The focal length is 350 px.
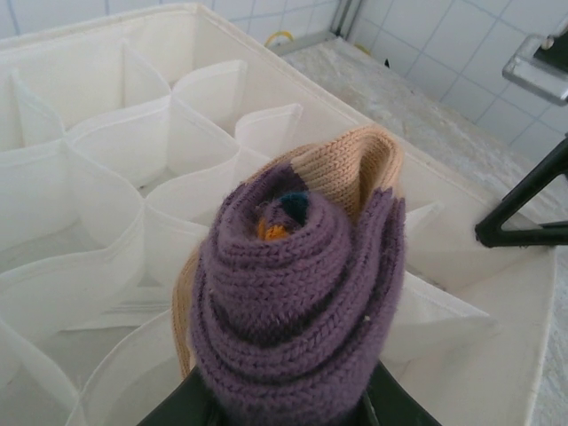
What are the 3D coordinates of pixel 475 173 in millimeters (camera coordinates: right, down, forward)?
(246, -53, 442)

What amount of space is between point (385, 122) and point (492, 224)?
268 mm

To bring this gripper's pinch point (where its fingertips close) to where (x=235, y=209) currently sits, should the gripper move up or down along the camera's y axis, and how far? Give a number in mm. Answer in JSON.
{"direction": "up", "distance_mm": 34}

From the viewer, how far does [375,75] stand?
539 mm

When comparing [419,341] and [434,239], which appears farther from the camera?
[434,239]

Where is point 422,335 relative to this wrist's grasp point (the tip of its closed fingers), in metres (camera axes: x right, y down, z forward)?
(0.083, 0.040, 0.112)

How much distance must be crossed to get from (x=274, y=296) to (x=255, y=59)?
0.236m

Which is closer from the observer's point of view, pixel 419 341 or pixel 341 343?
pixel 341 343

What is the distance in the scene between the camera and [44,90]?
21.5cm

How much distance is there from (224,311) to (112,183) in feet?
0.508

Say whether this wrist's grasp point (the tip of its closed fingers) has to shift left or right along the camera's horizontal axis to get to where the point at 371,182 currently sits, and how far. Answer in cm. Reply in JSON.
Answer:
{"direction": "right", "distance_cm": 2.1}

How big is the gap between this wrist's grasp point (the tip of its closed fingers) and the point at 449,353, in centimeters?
15.5

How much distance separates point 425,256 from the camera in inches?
10.74

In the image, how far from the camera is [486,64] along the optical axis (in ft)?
1.783

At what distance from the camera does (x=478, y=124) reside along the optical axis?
59.2 centimetres

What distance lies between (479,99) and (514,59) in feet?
1.416

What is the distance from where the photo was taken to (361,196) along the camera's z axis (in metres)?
0.089

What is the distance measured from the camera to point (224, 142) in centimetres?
22.2

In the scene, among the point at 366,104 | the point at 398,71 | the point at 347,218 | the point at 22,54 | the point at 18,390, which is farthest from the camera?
the point at 398,71

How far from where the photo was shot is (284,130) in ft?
0.850

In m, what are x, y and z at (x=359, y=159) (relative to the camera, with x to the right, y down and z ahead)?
(0.019, -0.014, 0.088)

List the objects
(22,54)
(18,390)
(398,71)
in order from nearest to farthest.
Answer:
(18,390) → (22,54) → (398,71)

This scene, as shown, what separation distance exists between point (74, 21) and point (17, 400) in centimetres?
30.3

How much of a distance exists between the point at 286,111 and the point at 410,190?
0.348 ft

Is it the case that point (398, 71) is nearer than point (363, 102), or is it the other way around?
point (363, 102)

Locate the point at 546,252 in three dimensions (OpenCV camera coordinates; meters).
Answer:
(0.168, 0.024, 0.219)

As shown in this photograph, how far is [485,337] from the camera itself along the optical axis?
196 mm
